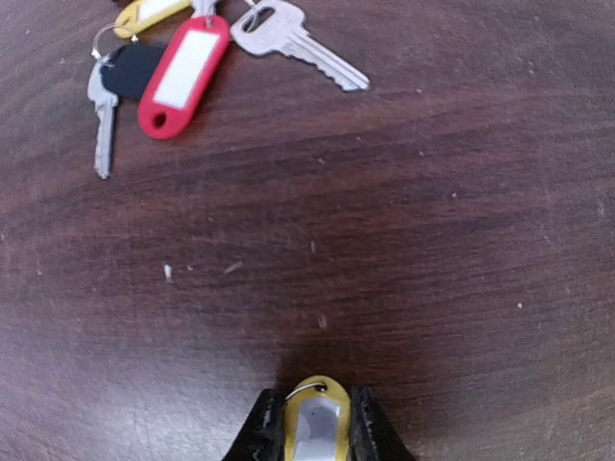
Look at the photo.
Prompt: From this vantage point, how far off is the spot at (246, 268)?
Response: 0.100 m

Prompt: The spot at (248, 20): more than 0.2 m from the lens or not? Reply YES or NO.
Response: NO

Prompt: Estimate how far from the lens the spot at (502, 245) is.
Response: 0.093 m

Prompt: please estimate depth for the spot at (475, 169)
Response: 0.095 m

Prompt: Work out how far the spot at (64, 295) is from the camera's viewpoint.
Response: 0.107 m

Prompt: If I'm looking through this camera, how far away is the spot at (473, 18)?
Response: 0.096 m

